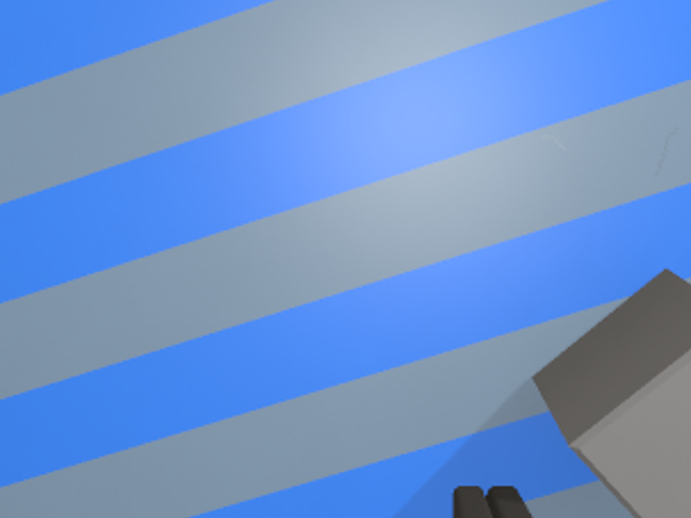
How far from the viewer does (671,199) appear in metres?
0.179

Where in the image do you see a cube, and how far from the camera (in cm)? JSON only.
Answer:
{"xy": [687, 421], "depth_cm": 15.0}

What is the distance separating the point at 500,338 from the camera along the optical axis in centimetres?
18.7

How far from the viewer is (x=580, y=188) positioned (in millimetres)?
179

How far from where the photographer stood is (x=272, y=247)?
0.603ft

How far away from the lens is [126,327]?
0.619ft

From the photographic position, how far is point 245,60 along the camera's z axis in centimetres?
17.5

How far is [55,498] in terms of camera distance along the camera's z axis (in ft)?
0.651

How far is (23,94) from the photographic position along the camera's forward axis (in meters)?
0.178
